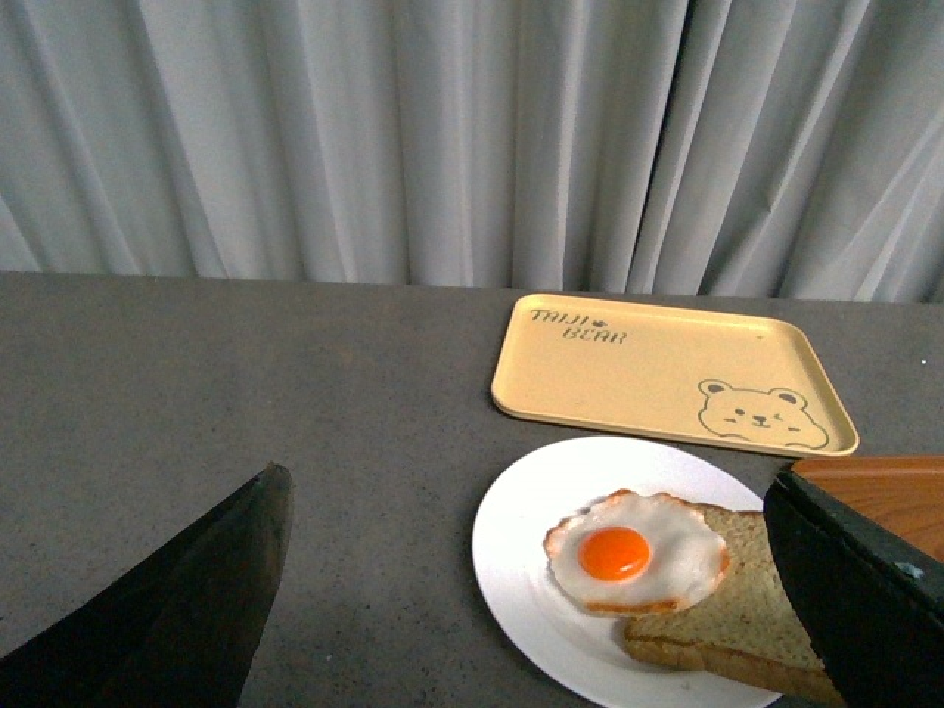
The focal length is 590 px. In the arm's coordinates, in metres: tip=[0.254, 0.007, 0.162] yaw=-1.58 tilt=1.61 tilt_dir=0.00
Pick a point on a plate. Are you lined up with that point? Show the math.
Plate: at (516, 561)
Going straight down, the gripper lands: below the image
Offset right in the image: about 0.025 m
Offset up in the image: about 0.185 m
Image right, in the arm's axes = (cos(yaw), sin(yaw)) = (cos(-1.58), sin(-1.58)) = (-0.009, -1.000)
Image up, in the arm's axes = (-sin(yaw), cos(yaw)) = (1.000, -0.009)
Move = offset right * image right + offset up * image up = 0.025 * (-0.009, -1.000) + 0.185 * (1.000, -0.009) = (0.185, -0.027) m
Goal = tip + move = (0.254, 0.007) + (0.185, -0.027) = (0.439, -0.020) m
Distance to move = sqrt(0.185^2 + (-0.027)^2) = 0.187 m
Lined up (within 0.02 m)? 0.187 >= 0.02, so no
